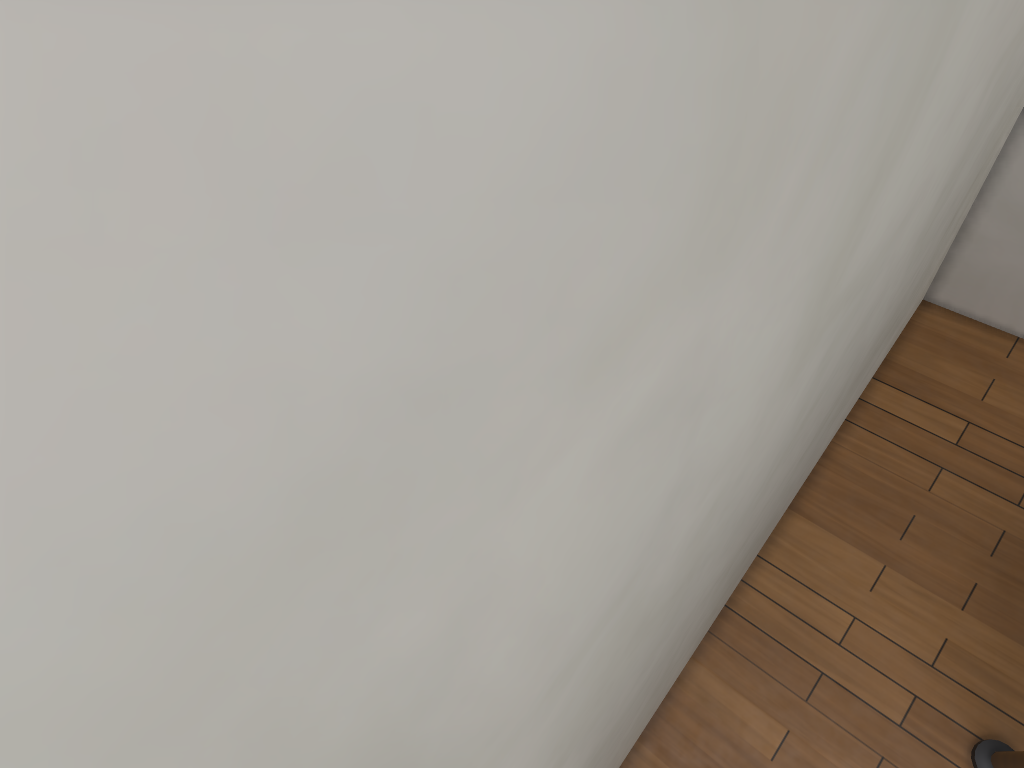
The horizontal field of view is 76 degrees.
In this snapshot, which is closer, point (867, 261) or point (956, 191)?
point (867, 261)

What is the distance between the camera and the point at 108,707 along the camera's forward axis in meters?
0.17

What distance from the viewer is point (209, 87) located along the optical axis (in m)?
0.11

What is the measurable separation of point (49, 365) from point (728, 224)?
0.32 meters

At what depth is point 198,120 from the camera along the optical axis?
115 mm

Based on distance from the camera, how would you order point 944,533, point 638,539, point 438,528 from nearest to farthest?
1. point 438,528
2. point 638,539
3. point 944,533

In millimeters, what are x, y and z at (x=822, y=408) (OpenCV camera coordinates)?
(620, 49, 1304)

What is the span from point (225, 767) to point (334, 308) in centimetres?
17.2

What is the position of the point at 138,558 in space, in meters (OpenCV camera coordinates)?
(-0.086, 0.040, 0.151)

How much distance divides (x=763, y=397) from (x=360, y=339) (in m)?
0.62

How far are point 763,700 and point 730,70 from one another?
1.91 m

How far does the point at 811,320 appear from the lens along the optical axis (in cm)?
70.4

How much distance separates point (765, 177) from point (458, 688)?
0.34 metres

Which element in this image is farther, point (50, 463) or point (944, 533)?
point (944, 533)

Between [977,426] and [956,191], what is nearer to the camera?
[956,191]

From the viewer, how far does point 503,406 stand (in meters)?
0.25

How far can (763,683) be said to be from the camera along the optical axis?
1.80 metres

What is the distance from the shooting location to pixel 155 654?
0.17 m

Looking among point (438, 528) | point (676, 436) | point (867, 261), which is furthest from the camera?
point (867, 261)

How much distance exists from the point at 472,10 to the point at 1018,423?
2.39 m

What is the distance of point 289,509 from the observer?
18.4 cm

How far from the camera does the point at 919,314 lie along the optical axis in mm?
2211

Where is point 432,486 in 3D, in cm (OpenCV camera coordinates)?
(-2.9, 3.8, 24.1)
